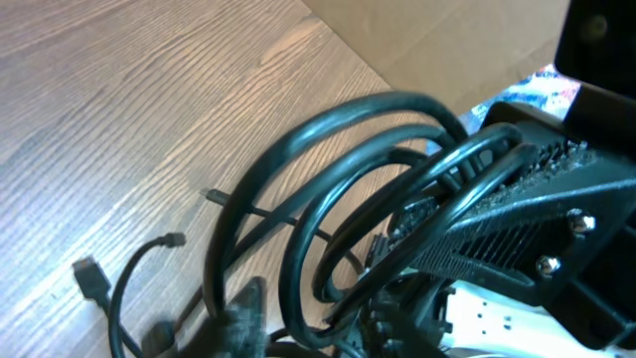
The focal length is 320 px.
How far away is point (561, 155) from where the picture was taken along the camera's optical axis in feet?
0.38

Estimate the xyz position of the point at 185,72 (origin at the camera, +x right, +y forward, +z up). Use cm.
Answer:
(-21.7, 52.3, 17.4)

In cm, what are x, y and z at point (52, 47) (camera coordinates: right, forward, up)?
(-35.6, 42.6, 17.6)

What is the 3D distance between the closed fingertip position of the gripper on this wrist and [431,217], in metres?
0.04

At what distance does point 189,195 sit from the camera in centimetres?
45.5

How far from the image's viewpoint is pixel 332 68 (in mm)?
733

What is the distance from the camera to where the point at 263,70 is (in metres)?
0.62

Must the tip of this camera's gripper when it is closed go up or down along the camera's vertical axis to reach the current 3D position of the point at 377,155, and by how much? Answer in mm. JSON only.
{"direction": "up", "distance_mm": 40}

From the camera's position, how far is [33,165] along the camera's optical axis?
1.210 feet

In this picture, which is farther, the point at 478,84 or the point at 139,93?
the point at 478,84

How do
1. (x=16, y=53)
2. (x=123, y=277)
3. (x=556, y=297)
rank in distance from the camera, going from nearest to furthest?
1. (x=556, y=297)
2. (x=123, y=277)
3. (x=16, y=53)

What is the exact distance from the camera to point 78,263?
1.176ft

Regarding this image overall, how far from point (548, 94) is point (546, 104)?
0.081 feet

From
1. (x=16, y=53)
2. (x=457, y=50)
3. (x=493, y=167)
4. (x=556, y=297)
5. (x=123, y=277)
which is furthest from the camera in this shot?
(x=457, y=50)

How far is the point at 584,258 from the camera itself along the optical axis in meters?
0.12

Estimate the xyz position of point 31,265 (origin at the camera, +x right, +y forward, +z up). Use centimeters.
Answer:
(-30.3, 33.7, -9.0)

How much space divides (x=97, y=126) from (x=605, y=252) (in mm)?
510

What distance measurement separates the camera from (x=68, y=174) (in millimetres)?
384

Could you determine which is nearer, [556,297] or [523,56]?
[556,297]

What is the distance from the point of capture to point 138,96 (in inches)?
18.34

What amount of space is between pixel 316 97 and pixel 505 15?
1.316ft

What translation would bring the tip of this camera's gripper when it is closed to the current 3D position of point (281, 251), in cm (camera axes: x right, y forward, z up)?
(-5.7, 40.5, -7.7)

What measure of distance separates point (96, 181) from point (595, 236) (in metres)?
0.47

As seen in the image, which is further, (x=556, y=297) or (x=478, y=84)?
(x=478, y=84)

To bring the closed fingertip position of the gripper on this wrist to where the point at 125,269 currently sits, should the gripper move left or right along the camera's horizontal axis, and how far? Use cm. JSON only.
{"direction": "left", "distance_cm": 22.9}

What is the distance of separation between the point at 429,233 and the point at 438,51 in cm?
73.5

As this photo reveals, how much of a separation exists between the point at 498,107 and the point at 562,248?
0.232 ft
